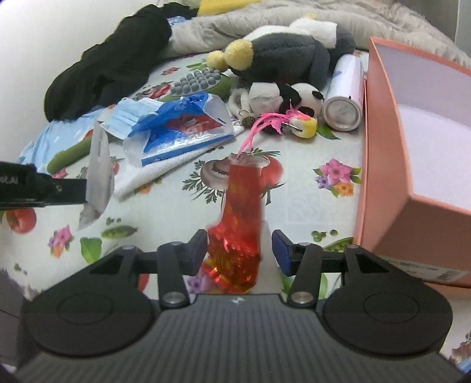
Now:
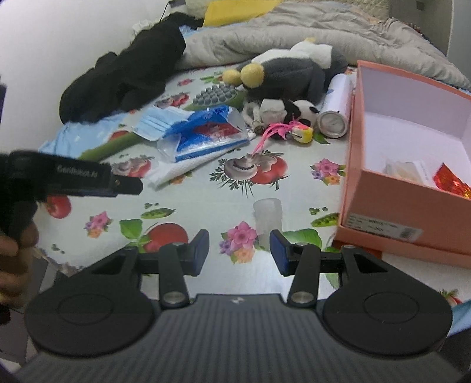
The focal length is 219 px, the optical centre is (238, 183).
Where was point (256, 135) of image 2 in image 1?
[244, 129]
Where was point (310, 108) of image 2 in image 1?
[312, 93]
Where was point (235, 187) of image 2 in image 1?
[213, 199]
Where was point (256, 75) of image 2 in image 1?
[243, 53]
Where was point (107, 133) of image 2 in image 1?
[84, 132]
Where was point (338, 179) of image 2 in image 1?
[351, 188]
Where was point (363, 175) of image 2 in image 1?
[411, 204]
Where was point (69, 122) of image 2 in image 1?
[53, 120]
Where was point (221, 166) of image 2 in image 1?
[198, 171]
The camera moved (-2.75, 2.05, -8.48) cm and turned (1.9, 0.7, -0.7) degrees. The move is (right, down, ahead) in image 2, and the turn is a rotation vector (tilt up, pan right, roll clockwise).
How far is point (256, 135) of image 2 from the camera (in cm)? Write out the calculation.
In image 1: (244, 129)
Lens distortion: small
Corrected for the turn = (244, 129) rotated by (-1.9, -0.7, 0.7) degrees = (242, 137)
Shift in x = 242 - 256 = -14 px
Pixels from centre = 242 - 238 = 4 px
Depth = (focal length · move right - pixels from centre · move ahead) / shift = (219 · (-2.75) - 4 · (-8.48)) / (-14) = (-602.25 - (-33.92)) / (-14) = -568.33 / (-14) = 40.6 cm
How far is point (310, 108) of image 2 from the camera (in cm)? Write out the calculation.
In image 1: (312, 93)
Lens distortion: too large to triangulate
Estimated depth ≈ 35.5 cm
